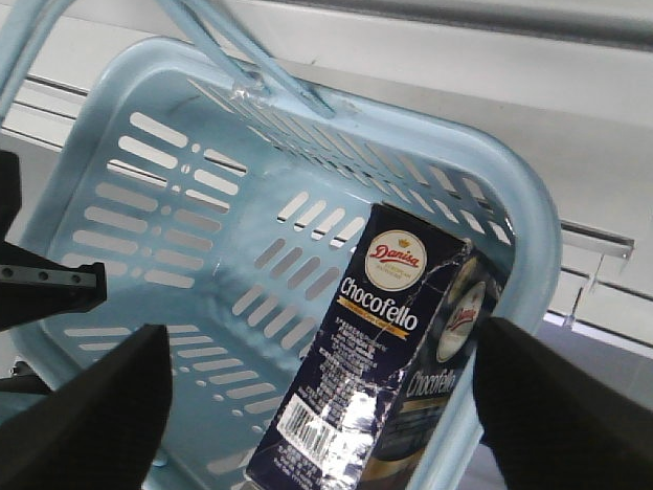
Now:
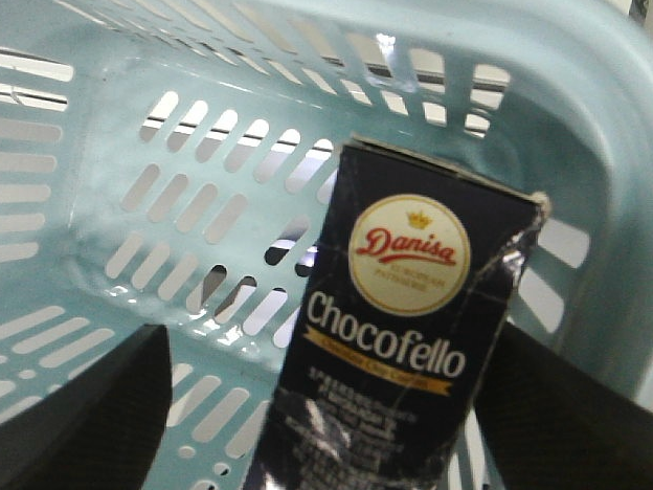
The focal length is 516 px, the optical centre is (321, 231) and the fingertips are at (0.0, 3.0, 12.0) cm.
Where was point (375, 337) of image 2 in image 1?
[371, 300]
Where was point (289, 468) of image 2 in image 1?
[316, 376]
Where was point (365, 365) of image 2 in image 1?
[363, 315]
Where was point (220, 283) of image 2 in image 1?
[307, 330]
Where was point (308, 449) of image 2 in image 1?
[327, 365]
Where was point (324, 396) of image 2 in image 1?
[341, 332]
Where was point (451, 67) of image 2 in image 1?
[454, 179]
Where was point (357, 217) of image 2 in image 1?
[373, 238]
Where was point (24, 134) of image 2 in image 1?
[208, 205]
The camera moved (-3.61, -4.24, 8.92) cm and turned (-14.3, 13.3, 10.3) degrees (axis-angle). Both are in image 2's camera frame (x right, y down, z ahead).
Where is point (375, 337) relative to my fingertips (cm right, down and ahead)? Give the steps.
Match in image 1: (371, 300)
Lens distortion: small
Without the rotation = (371, 300) rotated by (14.3, -13.3, -10.3) degrees = (251, 171)
Shift in y = 171 - 337 = -166 px
Pixels from centre = 171 - 231 = -60 px
Depth = (focal length × move down - pixels from centre × move ahead) / shift = (516 × (-4.24) - (-60) × 8.92) / (-166) = (-2187.84 - (-535.2)) / (-166) = -1652.64 / (-166) = 10.0 cm
Right of the camera = (x - centre x) × depth / focal length = (375 - 321) × 10.0 / 516 = 1.0 cm
Down from the camera = (y - centre y) × depth / focal length = (337 - 231) × 10.0 / 516 = 2.1 cm
Offset = (right, down, depth) - fingertips = (1.0, 2.1, 10.0) - (0.0, 3.0, 12.0) = (1.0, -0.9, -2.0) cm
Is that point where the fingertips would close? maybe
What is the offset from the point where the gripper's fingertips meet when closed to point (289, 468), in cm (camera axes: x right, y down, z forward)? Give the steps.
Match in image 1: (316, 376)
Lens distortion: small
Without the rotation = (316, 376) rotated by (14.3, -13.3, -10.3) degrees = (211, 255)
Shift in y = 255 - 468 = -213 px
Pixels from centre = 255 - 231 = 24 px
Depth = (focal length × move down - pixels from centre × move ahead) / shift = (516 × (-4.24) - 24 × 8.92) / (-213) = (-2187.84 - 214.08) / (-213) = -2401.92 / (-213) = 11.3 cm
Right of the camera = (x - centre x) × depth / focal length = (289 - 321) × 11.3 / 516 = -0.7 cm
Down from the camera = (y - centre y) × depth / focal length = (468 - 231) × 11.3 / 516 = 5.2 cm
Offset = (right, down, depth) - fingertips = (-0.7, 5.2, 11.3) - (0.0, 3.0, 12.0) = (-0.7, 2.2, -0.7) cm
Is that point where the fingertips would close? maybe
